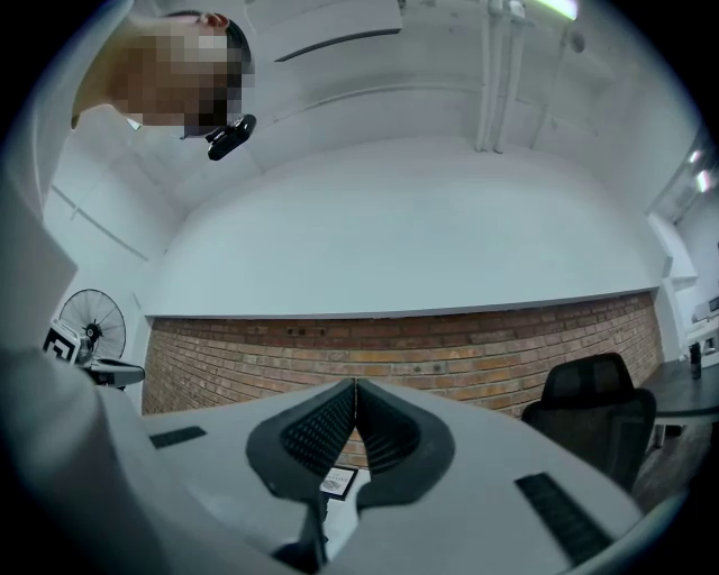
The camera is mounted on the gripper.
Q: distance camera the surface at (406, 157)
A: Approximately 108.9 cm.
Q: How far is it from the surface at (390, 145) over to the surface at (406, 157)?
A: Approximately 29.6 cm.
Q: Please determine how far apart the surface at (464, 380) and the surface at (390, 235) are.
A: Approximately 73.8 cm.
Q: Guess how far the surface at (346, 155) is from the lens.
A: Approximately 125.4 cm.
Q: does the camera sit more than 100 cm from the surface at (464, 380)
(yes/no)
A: No.
